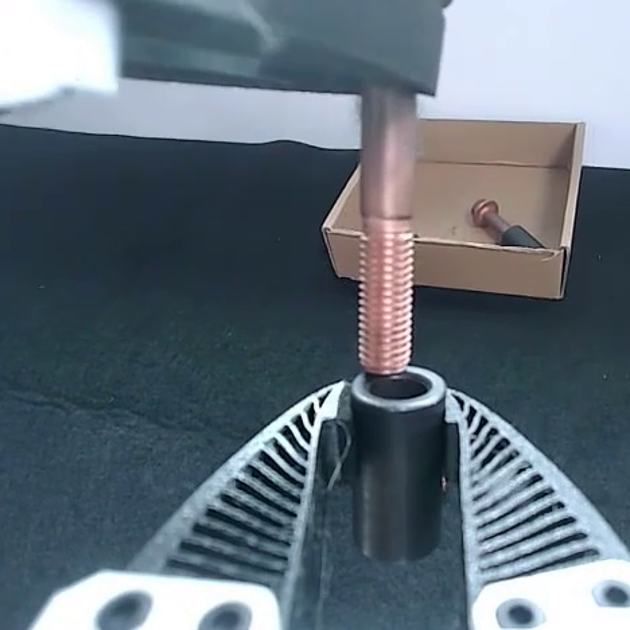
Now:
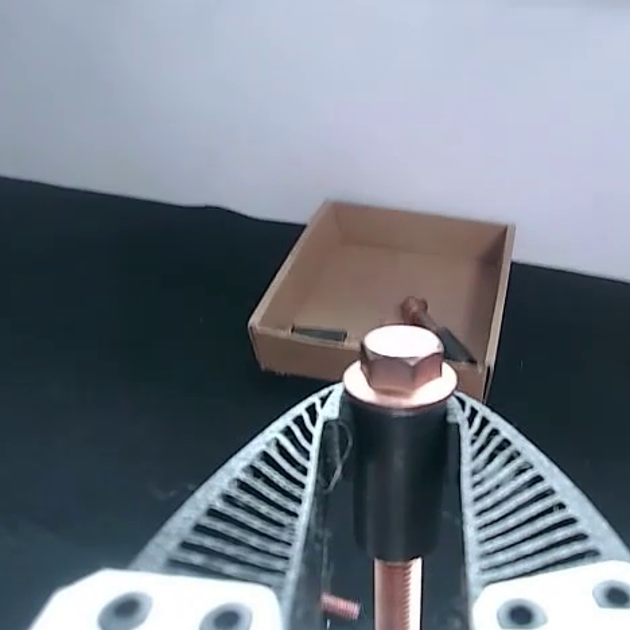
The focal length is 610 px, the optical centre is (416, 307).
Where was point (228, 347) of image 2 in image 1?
[304, 259]
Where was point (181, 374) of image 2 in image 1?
[261, 283]
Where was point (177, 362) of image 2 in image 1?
[257, 273]
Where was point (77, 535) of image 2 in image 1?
[173, 417]
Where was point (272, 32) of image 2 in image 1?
out of view
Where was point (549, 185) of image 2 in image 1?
[622, 71]
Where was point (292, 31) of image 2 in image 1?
out of view
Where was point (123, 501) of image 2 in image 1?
[214, 388]
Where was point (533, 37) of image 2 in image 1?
out of view
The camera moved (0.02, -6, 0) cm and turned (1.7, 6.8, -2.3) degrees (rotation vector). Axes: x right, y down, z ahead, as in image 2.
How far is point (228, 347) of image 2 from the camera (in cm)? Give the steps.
Same point in image 1: (304, 259)
Lens distortion: small
With the camera's turn undone = (304, 259) rotated by (-1.7, -6.8, 2.3) degrees = (229, 270)
Shift in y = 270 - 347 = -77 px
Pixels from centre = 270 - 307 = -37 px
Depth = (focal length * move down - pixels from centre * move ahead) / shift = (610 * (-6) - (-37) * 0) / (-77) = (-3660 - 0) / (-77) = -3660 / (-77) = 47.5 cm
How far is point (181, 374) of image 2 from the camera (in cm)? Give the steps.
Same point in image 1: (261, 283)
Lens distortion: small
With the camera's turn undone = (261, 283) rotated by (-1.7, -6.8, 2.3) degrees = (182, 293)
Shift in y = 293 - 374 = -81 px
Pixels from centre = 293 - 307 = -14 px
Depth = (focal length * move down - pixels from centre * move ahead) / shift = (610 * (-6) - (-14) * 0) / (-81) = (-3660 - 0) / (-81) = -3660 / (-81) = 45.2 cm
